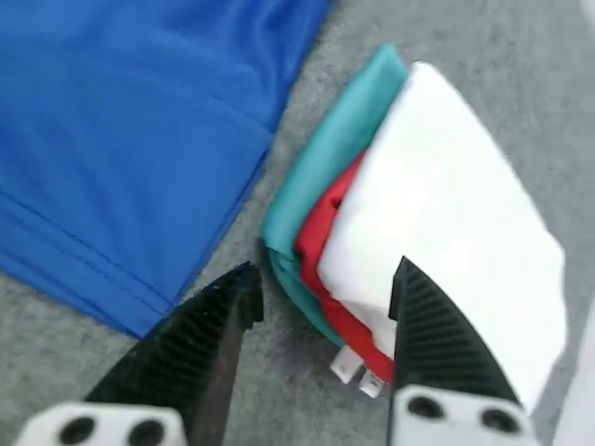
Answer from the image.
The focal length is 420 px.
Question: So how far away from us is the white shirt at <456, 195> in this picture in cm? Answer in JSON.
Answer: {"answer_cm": 21}

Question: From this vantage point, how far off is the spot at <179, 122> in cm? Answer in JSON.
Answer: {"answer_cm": 19}

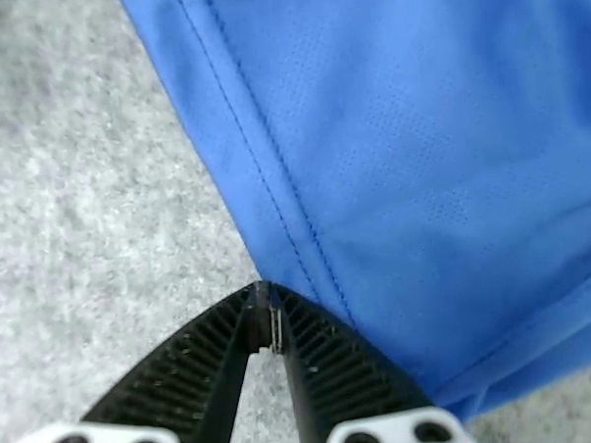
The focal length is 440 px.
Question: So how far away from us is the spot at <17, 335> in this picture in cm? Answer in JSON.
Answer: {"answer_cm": 13}

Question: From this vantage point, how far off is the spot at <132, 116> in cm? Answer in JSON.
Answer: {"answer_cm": 12}

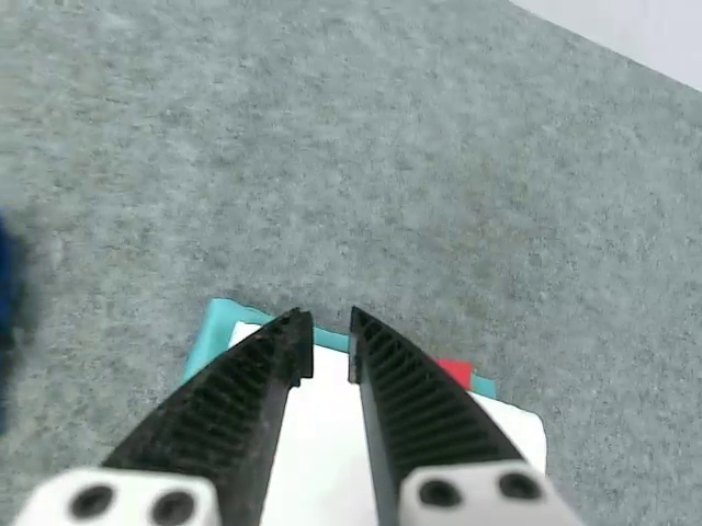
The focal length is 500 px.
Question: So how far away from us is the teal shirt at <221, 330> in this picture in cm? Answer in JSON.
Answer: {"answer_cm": 24}

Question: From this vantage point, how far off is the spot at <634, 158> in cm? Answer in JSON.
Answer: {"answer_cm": 36}

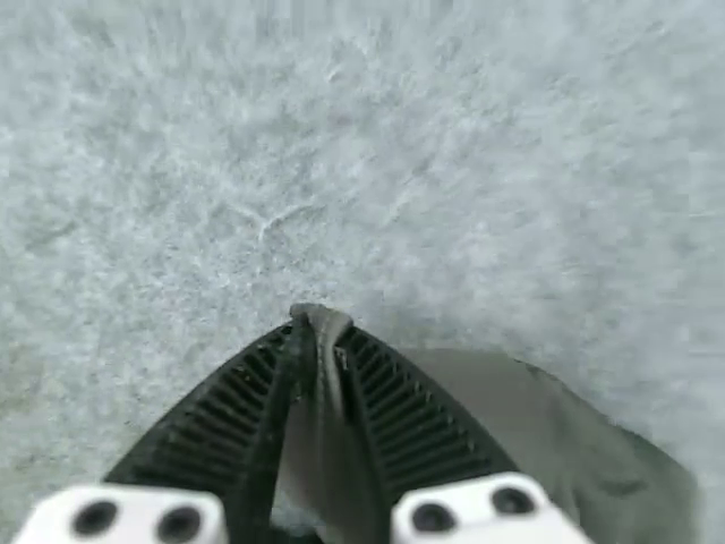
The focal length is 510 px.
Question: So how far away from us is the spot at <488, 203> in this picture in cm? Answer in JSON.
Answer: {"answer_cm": 16}

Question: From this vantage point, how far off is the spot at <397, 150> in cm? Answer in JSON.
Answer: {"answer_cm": 16}

